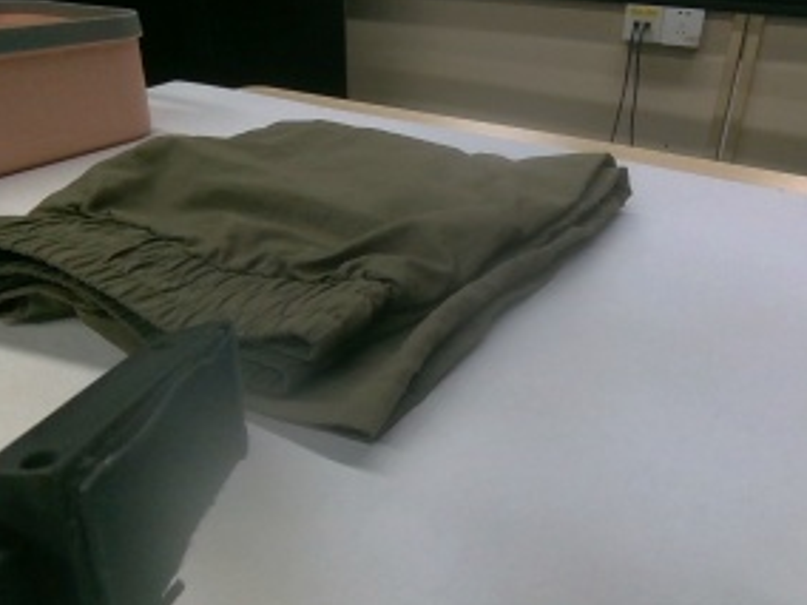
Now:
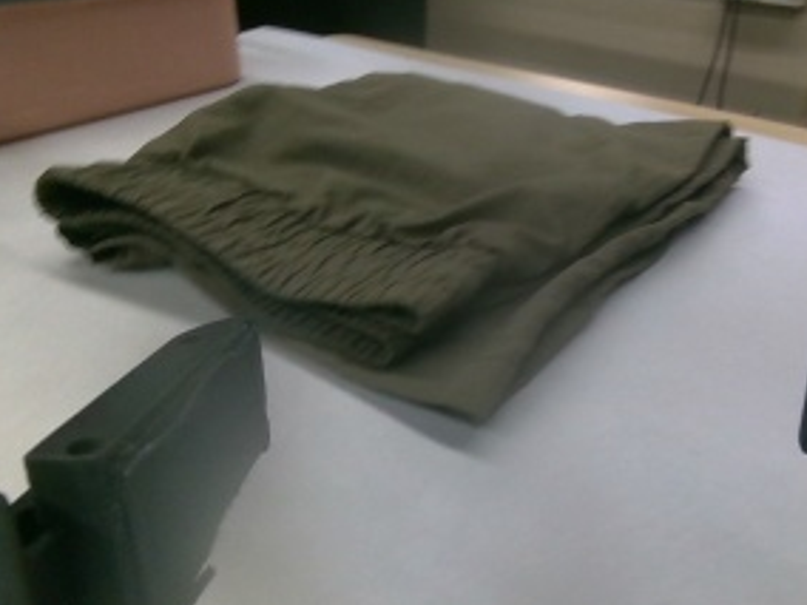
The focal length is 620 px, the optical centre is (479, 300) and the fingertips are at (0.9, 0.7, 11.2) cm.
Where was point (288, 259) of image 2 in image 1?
[189, 299]
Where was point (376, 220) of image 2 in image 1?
[276, 259]
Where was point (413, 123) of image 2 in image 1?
[317, 167]
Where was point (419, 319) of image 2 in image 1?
[312, 347]
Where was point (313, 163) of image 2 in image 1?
[217, 209]
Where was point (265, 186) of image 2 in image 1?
[168, 232]
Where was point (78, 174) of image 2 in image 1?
out of view
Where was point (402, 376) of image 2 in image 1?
[300, 402]
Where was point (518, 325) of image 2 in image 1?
[408, 347]
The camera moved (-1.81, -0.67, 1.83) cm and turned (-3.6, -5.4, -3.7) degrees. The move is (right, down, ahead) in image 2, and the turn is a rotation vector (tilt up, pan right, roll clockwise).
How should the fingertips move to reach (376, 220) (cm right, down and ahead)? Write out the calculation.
Match in image 1: (276, 259)
Lens distortion: small
With the camera's turn undone = (276, 259) rotated by (3.6, 5.4, 3.7) degrees = (342, 210)
Parallax in x = 342 - 376 = -34 px
Pixels from centre = 342 - 479 = -137 px
Depth = (focal length × move right - pixels from centre × move ahead) / parallax = (620 × (-1.81) - (-137) × 1.83) / (-34) = (-1122.2 - (-250.71)) / (-34) = -871.49 / (-34) = 25.6 cm
Right of the camera = (x - centre x) × depth / focal length = (376 - 479) × 25.6 / 620 = -4.3 cm
Down from the camera = (y - centre y) × depth / focal length = (220 - 300) × 25.6 / 620 = -3.3 cm
Offset = (right, down, depth) - fingertips = (-4.3, -3.3, 25.6) - (0.9, 0.7, 11.2) = (-5.2, -4.0, 14.4) cm
Between the fingers? no
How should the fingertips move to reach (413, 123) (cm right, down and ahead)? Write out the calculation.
Match in image 1: (317, 167)
Lens distortion: small
With the camera's turn undone = (317, 167) rotated by (3.6, 5.4, 3.7) degrees = (386, 120)
Parallax in x = 386 - 413 = -27 px
Pixels from centre = 386 - 479 = -93 px
Depth = (focal length × move right - pixels from centre × move ahead) / parallax = (620 × (-1.81) - (-93) × 1.83) / (-27) = (-1122.2 - (-170.19)) / (-27) = -952.01 / (-27) = 35.3 cm
Right of the camera = (x - centre x) × depth / focal length = (413 - 479) × 35.3 / 620 = -3.8 cm
Down from the camera = (y - centre y) × depth / focal length = (123 - 300) × 35.3 / 620 = -10.1 cm
Offset = (right, down, depth) - fingertips = (-3.8, -10.1, 35.3) - (0.9, 0.7, 11.2) = (-4.7, -10.8, 24.1) cm
Between the fingers? no
